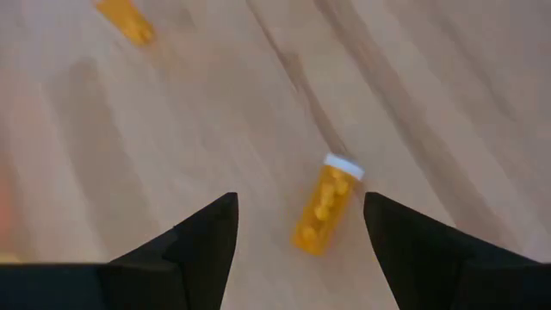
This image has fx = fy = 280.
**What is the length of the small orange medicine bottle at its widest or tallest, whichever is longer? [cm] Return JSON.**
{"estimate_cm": 6.5}

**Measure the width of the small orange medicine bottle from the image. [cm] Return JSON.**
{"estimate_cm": 2.2}

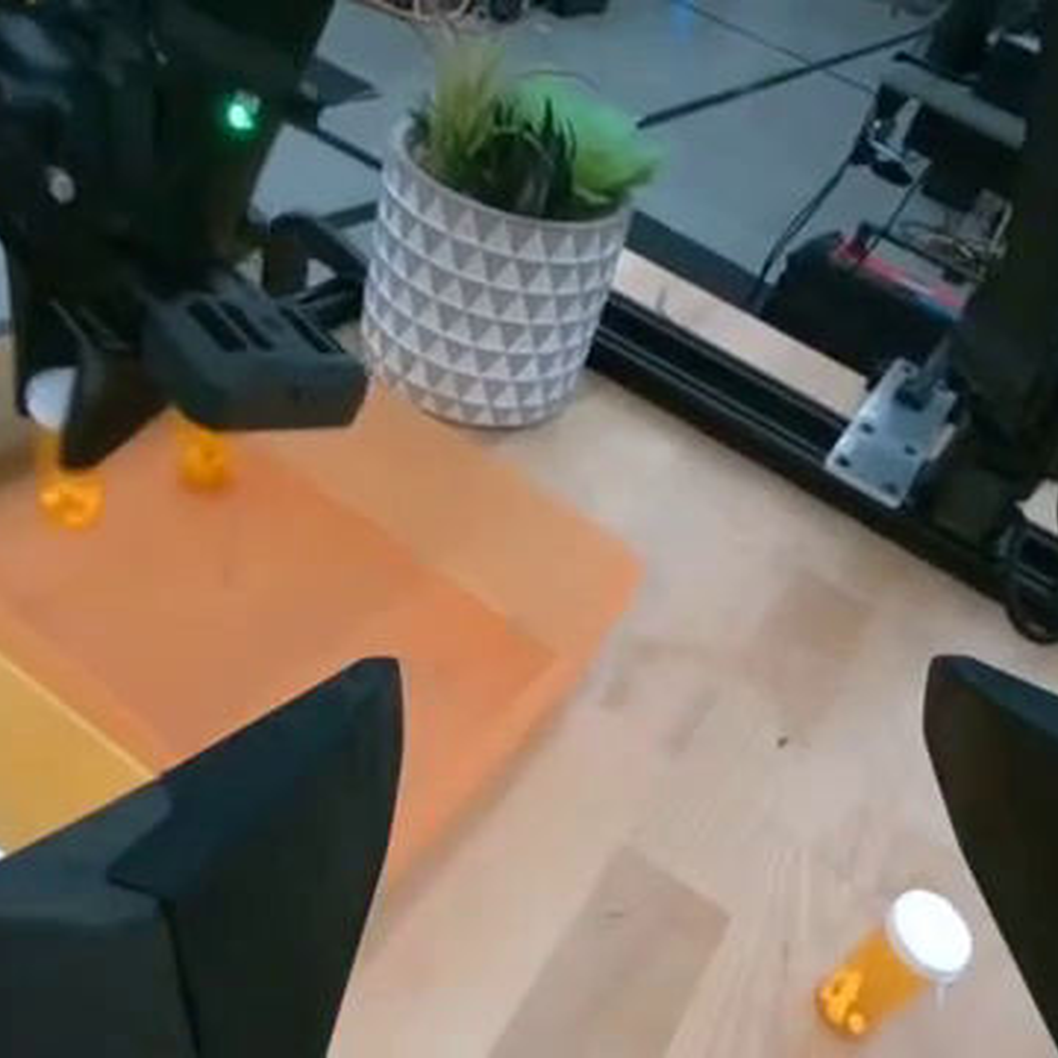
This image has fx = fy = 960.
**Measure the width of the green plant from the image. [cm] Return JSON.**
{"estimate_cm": 10.6}

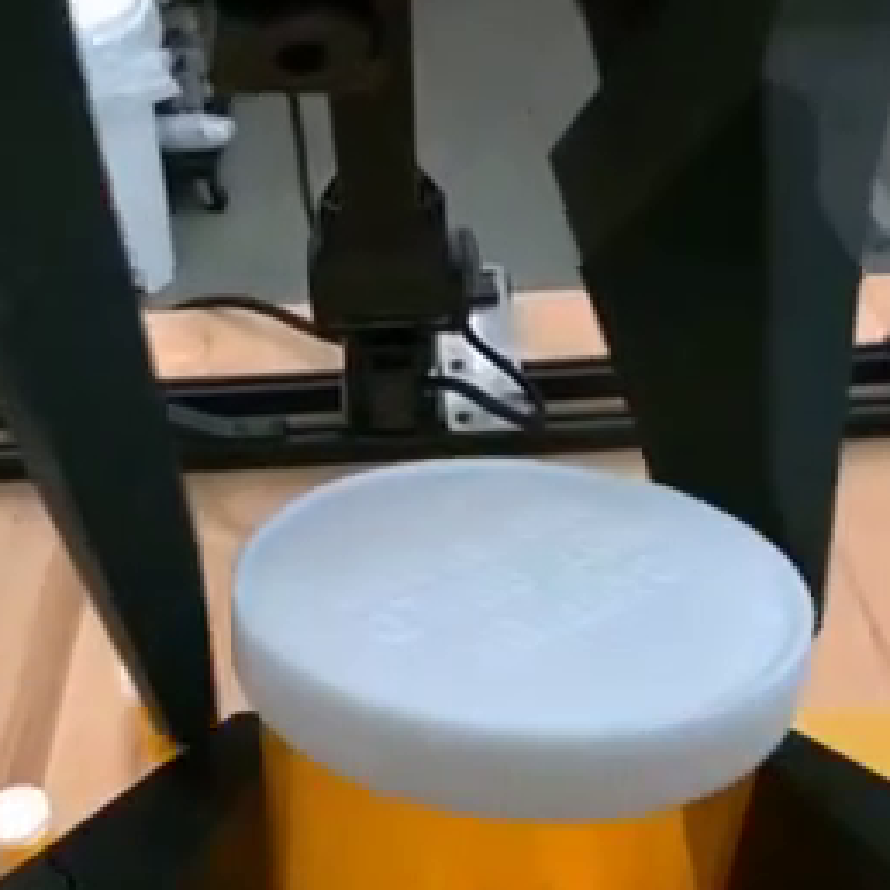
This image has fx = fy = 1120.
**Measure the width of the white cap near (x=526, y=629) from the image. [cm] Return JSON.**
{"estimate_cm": 4.1}

